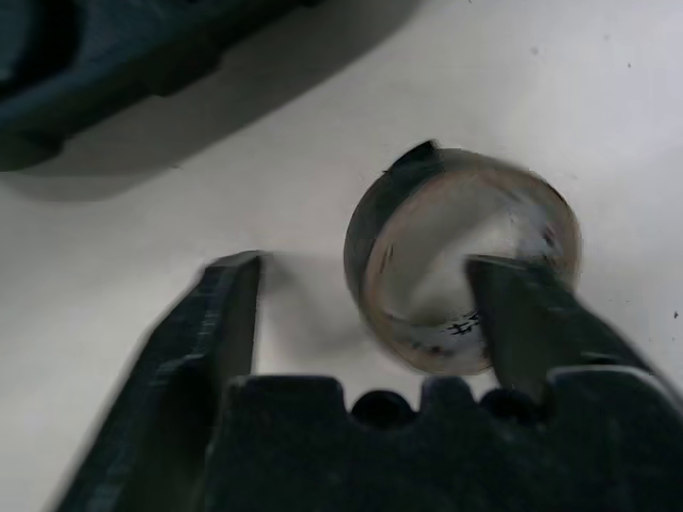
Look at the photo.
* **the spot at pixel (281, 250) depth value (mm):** 109
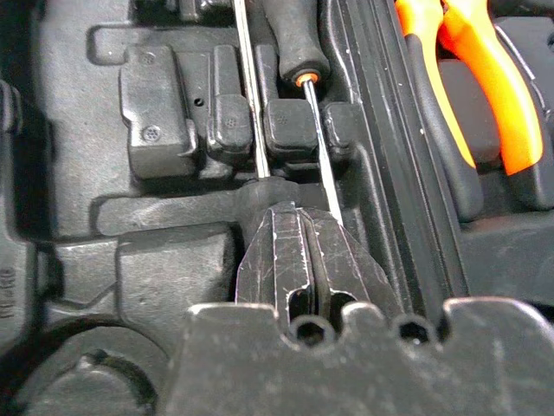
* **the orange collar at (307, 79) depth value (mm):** 133
